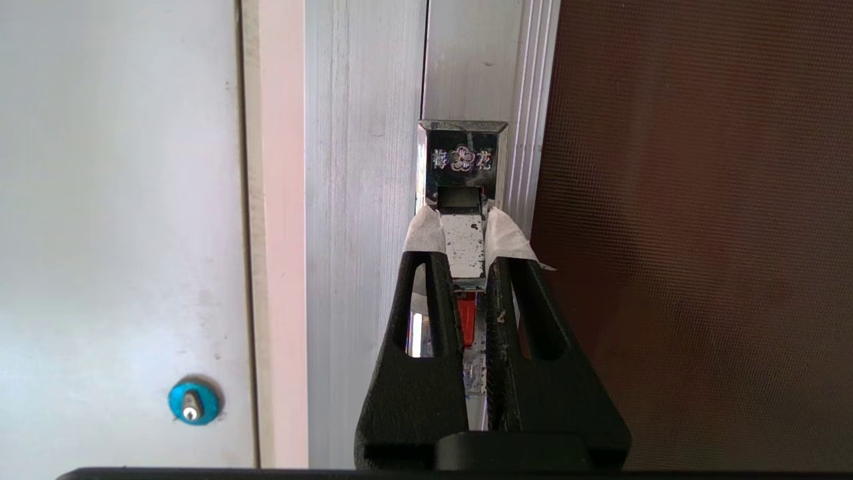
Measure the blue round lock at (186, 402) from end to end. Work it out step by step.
Physical size ≈ 3.2 cm
Opposite edges: (168, 402), (219, 402)
Size in the image = 219 - 168 = 51 px
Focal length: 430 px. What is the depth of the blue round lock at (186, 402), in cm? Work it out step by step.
Depth = focal length * physical size / size in the image = 430 * 3.2 / 51 = 27.0 cm
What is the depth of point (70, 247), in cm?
23.7
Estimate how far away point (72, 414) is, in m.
0.269
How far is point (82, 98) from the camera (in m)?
0.216
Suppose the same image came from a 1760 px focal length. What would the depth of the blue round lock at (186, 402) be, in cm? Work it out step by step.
Depth = focal length * physical size / size in the image = 1760 * 3.2 / 51 = 110.4 cm
